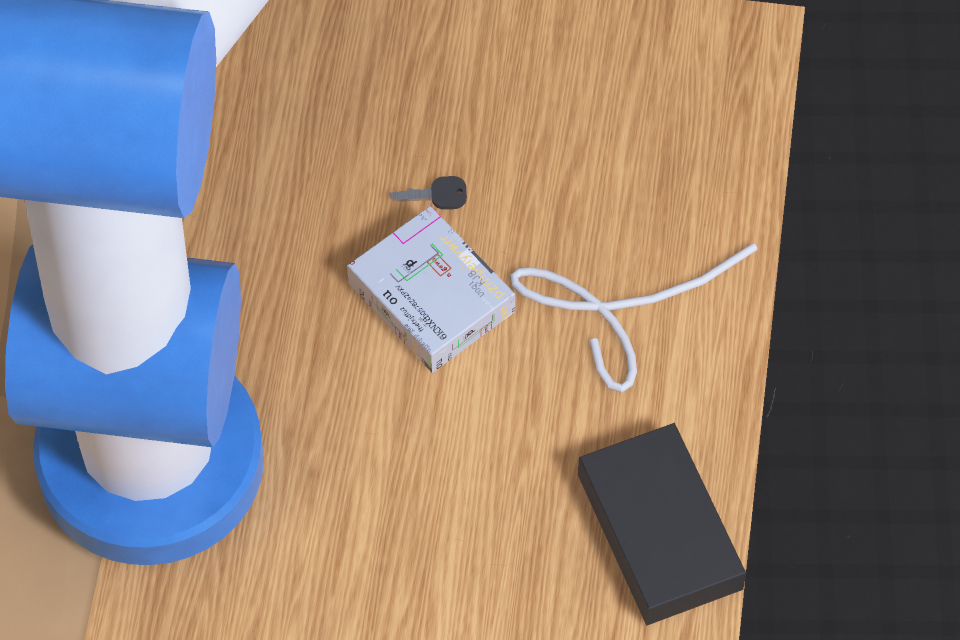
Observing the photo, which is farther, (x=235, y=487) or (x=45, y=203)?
(x=235, y=487)

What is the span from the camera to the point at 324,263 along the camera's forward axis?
2.027 metres

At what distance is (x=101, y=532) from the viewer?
74.74 inches

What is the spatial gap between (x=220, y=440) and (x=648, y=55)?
0.415m

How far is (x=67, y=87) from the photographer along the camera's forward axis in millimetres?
1561

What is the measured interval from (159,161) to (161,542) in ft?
1.304

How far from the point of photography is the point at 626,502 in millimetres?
1915

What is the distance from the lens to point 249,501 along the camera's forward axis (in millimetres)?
1933

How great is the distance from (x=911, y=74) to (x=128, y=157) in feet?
5.222

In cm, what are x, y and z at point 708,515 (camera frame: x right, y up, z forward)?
(14.1, -12.1, 191.1)

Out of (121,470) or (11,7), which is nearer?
(11,7)

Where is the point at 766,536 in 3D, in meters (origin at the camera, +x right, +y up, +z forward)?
(0.259, -0.196, 2.799)

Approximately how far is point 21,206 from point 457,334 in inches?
12.23

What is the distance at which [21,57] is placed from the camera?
1.564 metres

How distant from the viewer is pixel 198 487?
1.912 metres

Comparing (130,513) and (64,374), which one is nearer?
(64,374)

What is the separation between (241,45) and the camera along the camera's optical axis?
210.8cm

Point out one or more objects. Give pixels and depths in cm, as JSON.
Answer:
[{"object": "key", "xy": [437, 193], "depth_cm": 204.8}]
